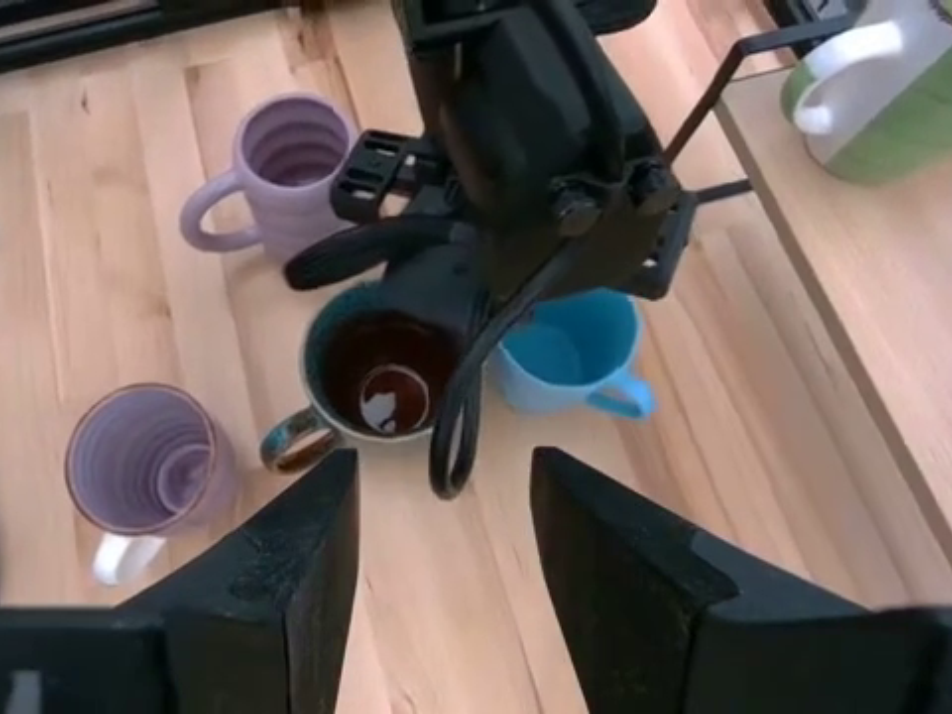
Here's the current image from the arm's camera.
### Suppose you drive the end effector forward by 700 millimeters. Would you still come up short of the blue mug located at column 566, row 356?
No.

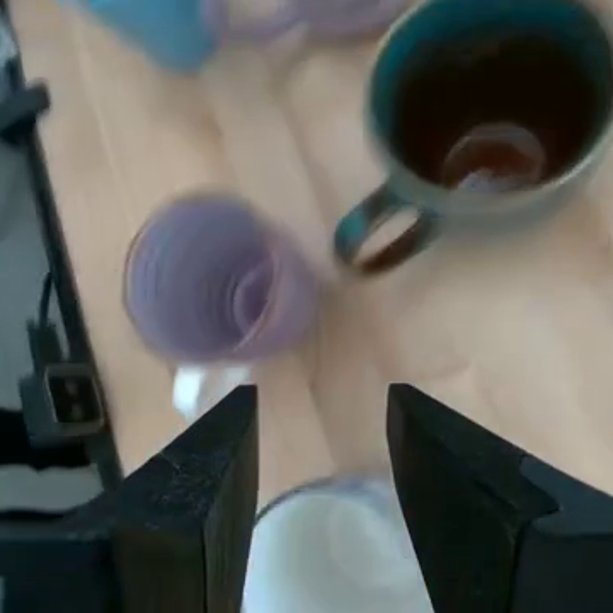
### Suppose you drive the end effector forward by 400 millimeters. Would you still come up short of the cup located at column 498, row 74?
No.

